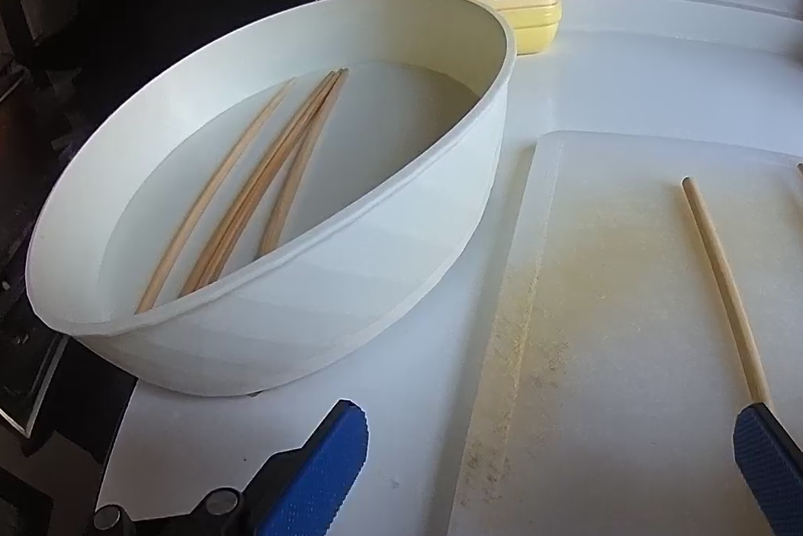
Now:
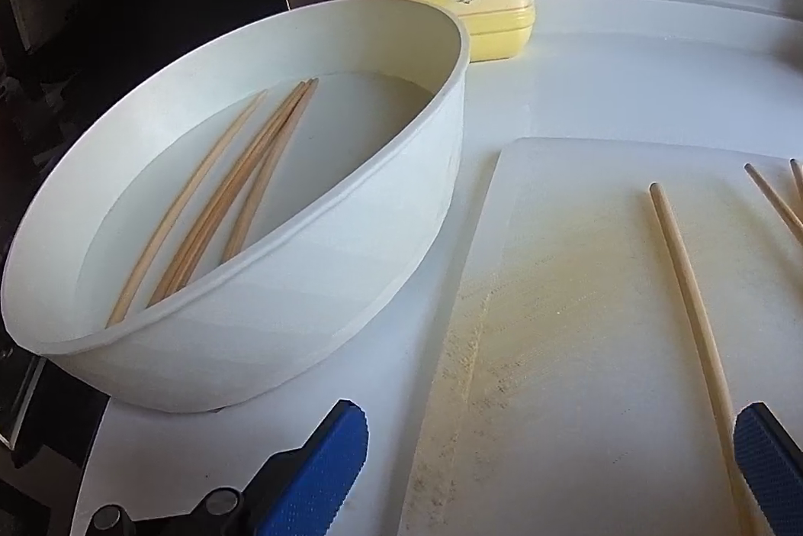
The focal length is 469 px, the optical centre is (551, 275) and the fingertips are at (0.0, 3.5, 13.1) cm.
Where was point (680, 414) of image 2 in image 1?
[718, 397]
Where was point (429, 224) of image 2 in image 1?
[473, 212]
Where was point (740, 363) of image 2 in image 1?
[772, 349]
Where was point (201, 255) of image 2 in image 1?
[238, 239]
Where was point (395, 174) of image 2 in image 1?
[450, 165]
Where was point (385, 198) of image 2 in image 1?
[445, 184]
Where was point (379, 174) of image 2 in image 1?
[436, 165]
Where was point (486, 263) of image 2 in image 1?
[530, 248]
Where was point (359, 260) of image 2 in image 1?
[415, 243]
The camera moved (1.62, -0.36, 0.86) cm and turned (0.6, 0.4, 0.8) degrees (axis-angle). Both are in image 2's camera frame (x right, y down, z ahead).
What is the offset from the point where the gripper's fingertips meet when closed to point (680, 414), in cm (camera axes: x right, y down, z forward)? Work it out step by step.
Match in image 1: (718, 397)
Lens distortion: too large to triangulate
Depth ≈ 14.7 cm
Right of the camera ≈ 4.3 cm
Down from the camera ≈ 4.6 cm
Offset = (right, down, depth) - fingertips = (4.3, 4.6, 14.7) - (0.0, 3.5, 13.1) = (4.3, 1.1, 1.6) cm
Between the fingers? maybe
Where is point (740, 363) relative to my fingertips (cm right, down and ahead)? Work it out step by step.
Match in image 1: (772, 349)
Lens distortion: too large to triangulate
Depth ≈ 15.8 cm
Right of the camera ≈ 6.8 cm
Down from the camera ≈ 3.2 cm
Offset = (right, down, depth) - fingertips = (6.8, 3.2, 15.8) - (0.0, 3.5, 13.1) = (6.8, -0.3, 2.7) cm
Between the fingers? no
